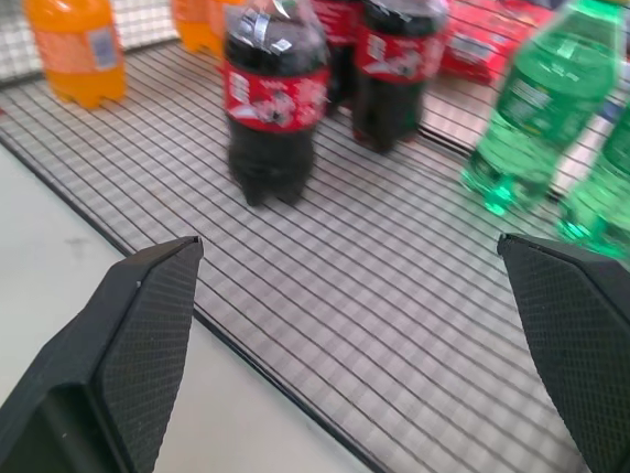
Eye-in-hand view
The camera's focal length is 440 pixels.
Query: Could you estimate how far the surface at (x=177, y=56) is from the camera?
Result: Approximately 46.7 cm.
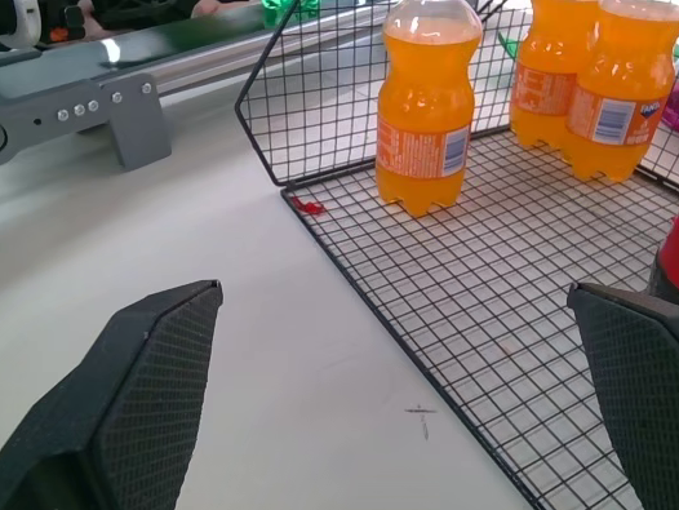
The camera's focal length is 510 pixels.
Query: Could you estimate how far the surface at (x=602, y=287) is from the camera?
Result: Approximately 9.3 cm.
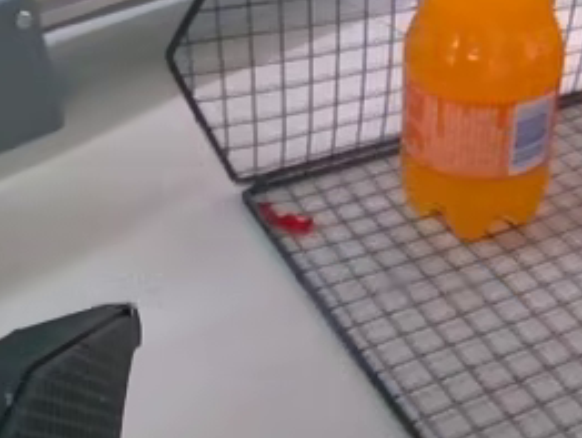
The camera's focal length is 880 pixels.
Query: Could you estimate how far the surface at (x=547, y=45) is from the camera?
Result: Approximately 31.9 cm.
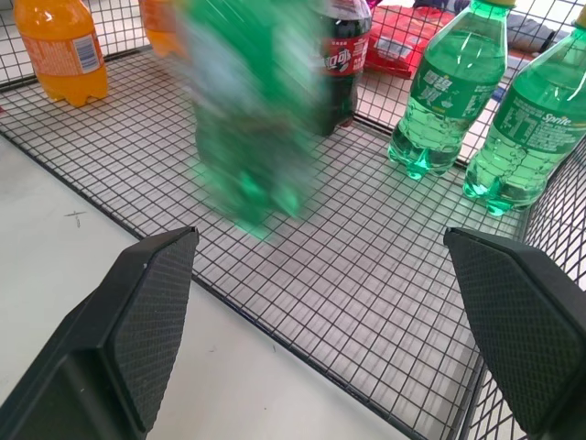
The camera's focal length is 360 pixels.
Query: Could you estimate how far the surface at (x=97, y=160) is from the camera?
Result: Approximately 31.3 cm.
